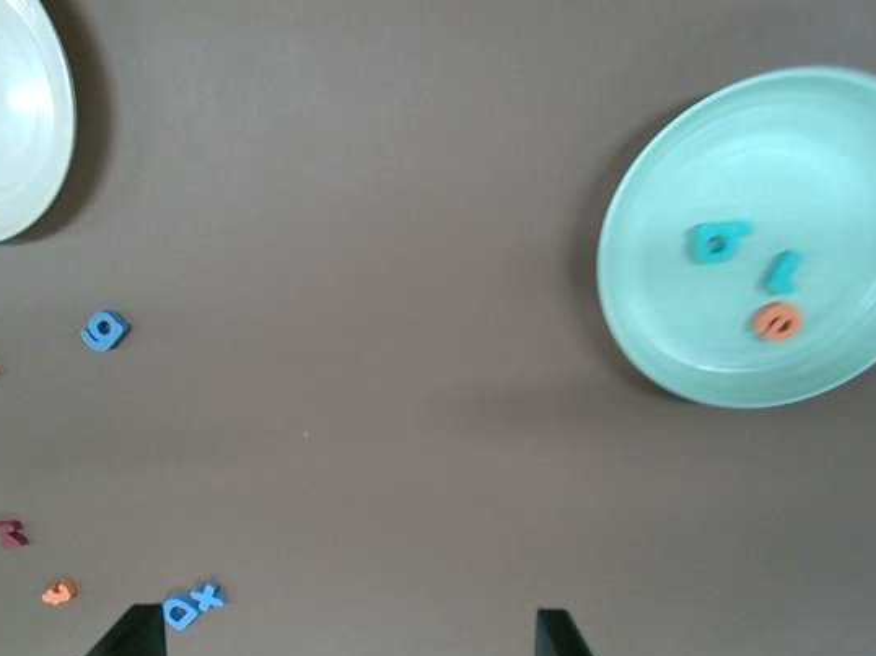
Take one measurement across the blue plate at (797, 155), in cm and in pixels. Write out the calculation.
True span ≈ 19.6 cm
Opposite edges: (756, 77), (756, 406)
Span in pixels = 406 − 77 = 329 px
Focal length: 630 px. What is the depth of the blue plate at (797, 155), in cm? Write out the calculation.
Depth = focal length × true span ÷ span in pixels = 630 × 19.6 ÷ 329 = 37.5 cm
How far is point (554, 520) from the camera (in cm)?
48.1
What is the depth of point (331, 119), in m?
0.401
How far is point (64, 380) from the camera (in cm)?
49.5
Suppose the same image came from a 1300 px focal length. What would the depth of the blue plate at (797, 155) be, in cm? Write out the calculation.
Depth = focal length × true span ÷ span in pixels = 1300 × 19.6 ÷ 329 = 77.4 cm
